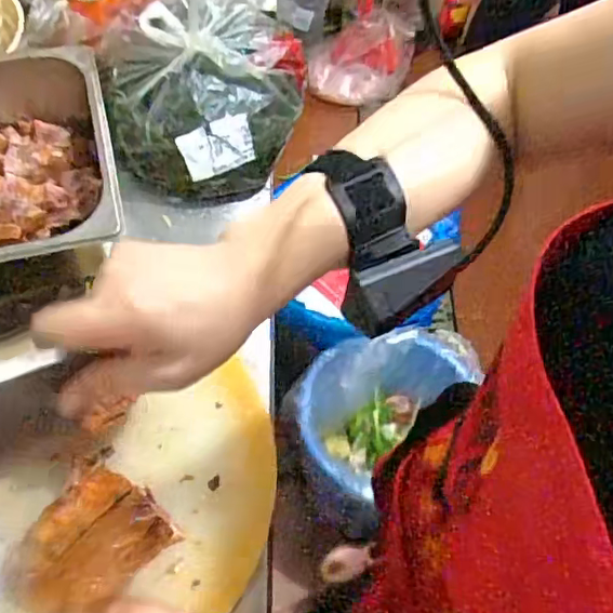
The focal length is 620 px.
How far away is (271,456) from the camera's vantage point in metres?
0.55

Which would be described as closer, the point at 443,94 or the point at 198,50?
the point at 443,94

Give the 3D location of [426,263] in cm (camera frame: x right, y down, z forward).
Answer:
(6.4, -2.2, 34.7)

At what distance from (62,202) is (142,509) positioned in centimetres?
33.8

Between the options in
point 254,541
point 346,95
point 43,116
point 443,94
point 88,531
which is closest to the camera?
point 443,94

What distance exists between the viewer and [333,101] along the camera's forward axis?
1790 millimetres

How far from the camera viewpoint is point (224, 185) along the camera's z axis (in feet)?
2.19

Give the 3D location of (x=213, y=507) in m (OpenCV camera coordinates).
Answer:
(-0.080, 0.171, 0.510)

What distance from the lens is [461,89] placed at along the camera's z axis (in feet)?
1.13

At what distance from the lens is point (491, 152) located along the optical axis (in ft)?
1.17

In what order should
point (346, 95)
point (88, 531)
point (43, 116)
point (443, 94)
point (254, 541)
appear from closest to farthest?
point (443, 94) → point (88, 531) → point (254, 541) → point (43, 116) → point (346, 95)

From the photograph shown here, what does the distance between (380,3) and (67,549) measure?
1651 mm

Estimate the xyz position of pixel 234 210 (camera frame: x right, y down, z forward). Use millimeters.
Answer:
(-82, -103, 682)

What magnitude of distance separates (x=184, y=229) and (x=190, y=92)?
0.457 ft

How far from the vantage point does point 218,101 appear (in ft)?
2.07

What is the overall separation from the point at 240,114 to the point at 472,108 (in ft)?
1.13

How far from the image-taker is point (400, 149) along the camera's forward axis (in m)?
0.35

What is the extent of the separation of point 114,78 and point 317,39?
1196 mm

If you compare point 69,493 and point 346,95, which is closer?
point 69,493

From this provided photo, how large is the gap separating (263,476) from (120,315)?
12.19 inches

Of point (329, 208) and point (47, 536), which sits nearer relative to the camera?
point (329, 208)

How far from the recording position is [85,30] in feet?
2.08

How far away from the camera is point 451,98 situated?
1.141ft
